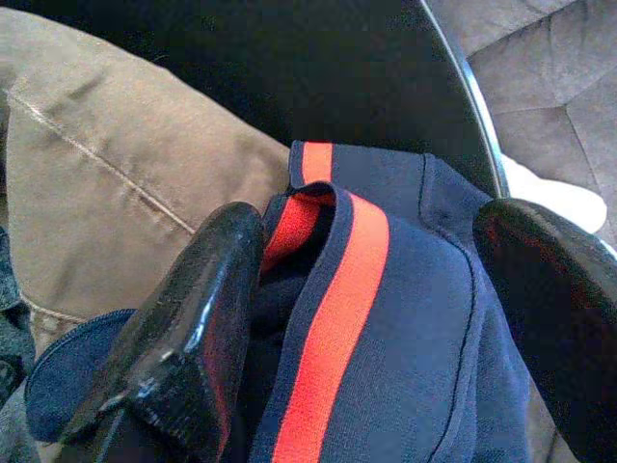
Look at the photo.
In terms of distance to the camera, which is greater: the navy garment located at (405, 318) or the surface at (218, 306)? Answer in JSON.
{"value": "navy garment located at (405, 318)"}

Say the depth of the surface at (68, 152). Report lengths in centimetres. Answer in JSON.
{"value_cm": 12.3}

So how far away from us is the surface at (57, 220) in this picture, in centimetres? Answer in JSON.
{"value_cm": 12.1}

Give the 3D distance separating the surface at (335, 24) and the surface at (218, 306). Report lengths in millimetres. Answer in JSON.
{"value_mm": 168}

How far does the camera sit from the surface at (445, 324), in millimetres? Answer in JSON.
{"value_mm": 120}

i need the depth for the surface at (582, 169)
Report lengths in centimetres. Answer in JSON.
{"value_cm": 66.2}

